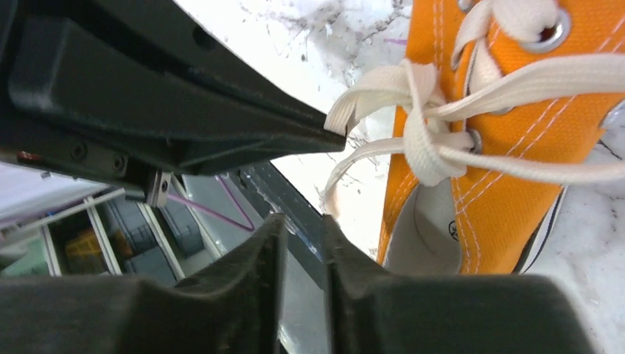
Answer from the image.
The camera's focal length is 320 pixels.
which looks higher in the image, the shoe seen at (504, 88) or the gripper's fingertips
the shoe seen at (504, 88)
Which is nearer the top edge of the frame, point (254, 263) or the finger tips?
the finger tips
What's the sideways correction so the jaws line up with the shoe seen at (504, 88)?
right by 5.1 cm
